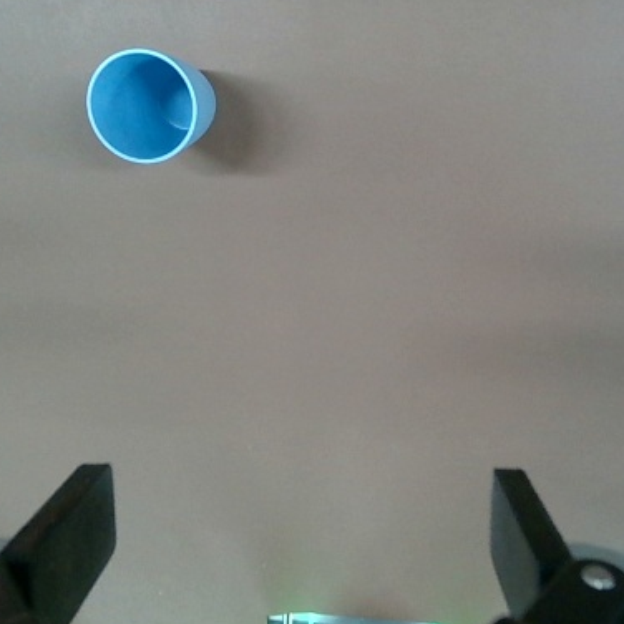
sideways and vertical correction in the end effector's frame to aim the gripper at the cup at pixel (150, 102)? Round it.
It's 15 cm to the left and 14 cm up.
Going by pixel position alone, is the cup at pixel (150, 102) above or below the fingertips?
The cup at pixel (150, 102) appears above the fingertips in the picture.
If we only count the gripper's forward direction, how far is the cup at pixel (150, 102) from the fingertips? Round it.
I'd say 39 cm.
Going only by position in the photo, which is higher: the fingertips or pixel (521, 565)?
In the photo, the fingertips appear higher than pixel (521, 565).
